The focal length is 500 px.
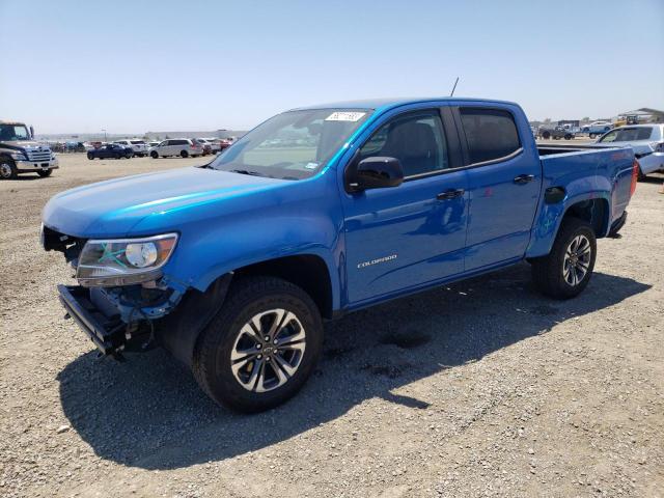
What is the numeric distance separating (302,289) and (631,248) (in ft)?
19.8

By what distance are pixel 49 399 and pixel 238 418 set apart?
4.37ft

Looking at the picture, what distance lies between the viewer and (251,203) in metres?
2.98

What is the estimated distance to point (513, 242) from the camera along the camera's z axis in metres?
4.45

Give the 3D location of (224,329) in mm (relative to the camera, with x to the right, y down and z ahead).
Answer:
(-623, 467, 2887)

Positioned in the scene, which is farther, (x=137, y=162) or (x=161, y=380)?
(x=137, y=162)

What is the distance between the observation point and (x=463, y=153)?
159 inches

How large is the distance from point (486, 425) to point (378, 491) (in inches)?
34.7

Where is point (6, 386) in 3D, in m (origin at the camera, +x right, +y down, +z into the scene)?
(-2.29, 0.97, 3.51)

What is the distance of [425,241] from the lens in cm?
375

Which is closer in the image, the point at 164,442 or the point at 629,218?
the point at 164,442

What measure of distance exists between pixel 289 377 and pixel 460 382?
122 cm

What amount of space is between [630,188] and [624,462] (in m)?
3.79

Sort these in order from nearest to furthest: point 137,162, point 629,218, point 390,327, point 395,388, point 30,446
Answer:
point 30,446, point 395,388, point 390,327, point 629,218, point 137,162

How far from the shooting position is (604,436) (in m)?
2.90

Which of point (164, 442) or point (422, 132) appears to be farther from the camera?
point (422, 132)

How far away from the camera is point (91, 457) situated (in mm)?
2779

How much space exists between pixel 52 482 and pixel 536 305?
4.31 m

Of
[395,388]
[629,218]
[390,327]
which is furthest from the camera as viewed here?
[629,218]

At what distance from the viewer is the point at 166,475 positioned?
2.63 meters

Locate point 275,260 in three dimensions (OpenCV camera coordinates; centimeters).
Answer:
(-37, 8, 324)

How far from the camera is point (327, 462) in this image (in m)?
2.72

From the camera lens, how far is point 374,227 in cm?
343
